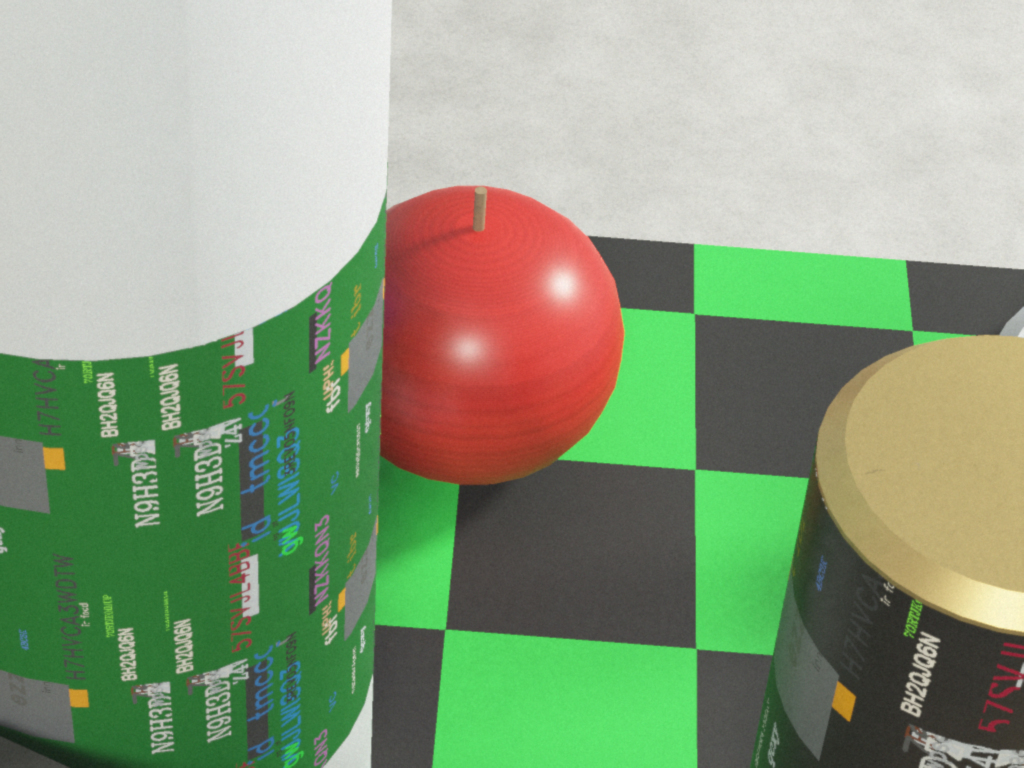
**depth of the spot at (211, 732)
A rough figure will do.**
around 40 centimeters

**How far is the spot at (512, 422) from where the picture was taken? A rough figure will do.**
around 51 centimeters

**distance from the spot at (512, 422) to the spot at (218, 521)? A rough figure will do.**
around 14 centimeters

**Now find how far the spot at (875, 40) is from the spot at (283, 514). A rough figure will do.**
around 159 centimeters

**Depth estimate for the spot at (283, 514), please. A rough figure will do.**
around 38 centimeters

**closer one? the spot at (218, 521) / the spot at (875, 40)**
the spot at (218, 521)

